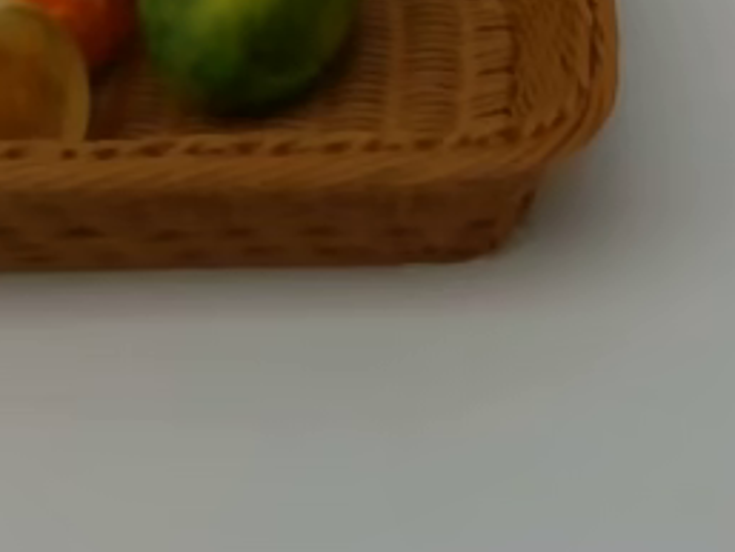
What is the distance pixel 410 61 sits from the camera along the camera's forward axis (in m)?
0.625

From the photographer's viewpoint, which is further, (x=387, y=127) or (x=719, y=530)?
(x=387, y=127)

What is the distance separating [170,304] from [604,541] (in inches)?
6.63

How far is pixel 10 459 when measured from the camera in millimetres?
516

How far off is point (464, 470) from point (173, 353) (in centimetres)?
10.5

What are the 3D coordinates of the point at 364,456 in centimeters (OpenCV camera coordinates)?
(-0.1, 5.2, 50.1)

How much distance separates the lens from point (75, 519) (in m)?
0.495

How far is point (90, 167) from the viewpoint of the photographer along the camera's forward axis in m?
0.498

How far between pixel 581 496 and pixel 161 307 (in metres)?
0.155

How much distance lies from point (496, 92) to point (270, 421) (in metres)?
0.159

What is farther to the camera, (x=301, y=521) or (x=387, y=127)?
(x=387, y=127)

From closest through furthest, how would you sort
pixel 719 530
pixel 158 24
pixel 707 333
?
pixel 719 530, pixel 707 333, pixel 158 24

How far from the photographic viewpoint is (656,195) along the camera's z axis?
0.573 metres

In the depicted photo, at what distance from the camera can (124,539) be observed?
1.601 feet

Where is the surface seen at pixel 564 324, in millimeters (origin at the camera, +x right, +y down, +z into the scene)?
(61, 15, 532)

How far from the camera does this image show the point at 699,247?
0.552m

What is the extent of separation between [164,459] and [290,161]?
0.095m

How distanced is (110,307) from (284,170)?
0.099 metres

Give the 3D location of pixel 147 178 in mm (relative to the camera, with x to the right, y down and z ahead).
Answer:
(-61, -27, 494)

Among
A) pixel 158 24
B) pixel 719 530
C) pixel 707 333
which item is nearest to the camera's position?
pixel 719 530

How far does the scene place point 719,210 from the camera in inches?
22.21

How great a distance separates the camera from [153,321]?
553 millimetres

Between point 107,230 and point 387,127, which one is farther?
point 387,127
